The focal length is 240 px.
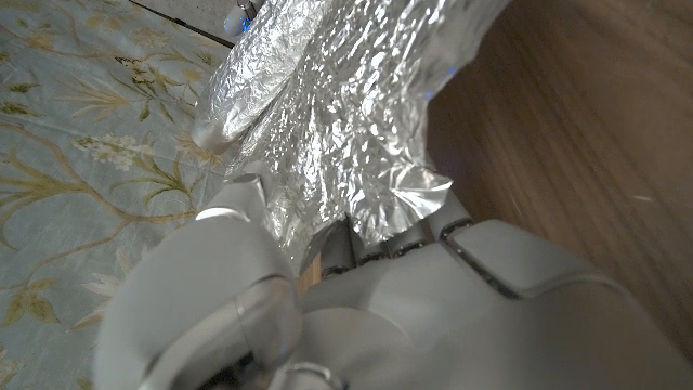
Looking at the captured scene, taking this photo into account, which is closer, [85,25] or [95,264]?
[95,264]

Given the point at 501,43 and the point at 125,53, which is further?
the point at 125,53

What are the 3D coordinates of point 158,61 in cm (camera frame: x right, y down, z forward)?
(-44.4, -31.2, 58.5)

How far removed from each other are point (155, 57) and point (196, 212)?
40.4 cm

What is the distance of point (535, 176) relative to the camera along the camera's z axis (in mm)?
153

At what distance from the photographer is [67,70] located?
1.510 feet

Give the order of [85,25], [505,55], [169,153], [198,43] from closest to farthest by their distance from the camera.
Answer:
1. [505,55]
2. [169,153]
3. [85,25]
4. [198,43]

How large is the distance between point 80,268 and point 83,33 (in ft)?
1.657

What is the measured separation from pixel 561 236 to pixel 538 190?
0.093ft

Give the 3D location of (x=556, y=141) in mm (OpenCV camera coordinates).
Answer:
(131, -33, 147)

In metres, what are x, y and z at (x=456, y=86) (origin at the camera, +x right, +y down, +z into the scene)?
(0.104, -0.096, 0.218)

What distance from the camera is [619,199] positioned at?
12.0 centimetres

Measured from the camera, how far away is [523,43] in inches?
6.89

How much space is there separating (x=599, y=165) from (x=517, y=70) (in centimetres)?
8.4

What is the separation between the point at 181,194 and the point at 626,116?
56.0cm

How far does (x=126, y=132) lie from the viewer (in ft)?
1.503

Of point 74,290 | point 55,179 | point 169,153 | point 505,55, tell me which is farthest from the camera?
point 169,153

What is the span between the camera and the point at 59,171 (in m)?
0.368

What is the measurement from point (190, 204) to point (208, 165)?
99mm

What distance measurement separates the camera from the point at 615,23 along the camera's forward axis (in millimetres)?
134

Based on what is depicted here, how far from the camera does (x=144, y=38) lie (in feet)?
1.955

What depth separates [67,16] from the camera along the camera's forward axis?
0.523 metres

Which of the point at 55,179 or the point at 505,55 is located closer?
the point at 505,55
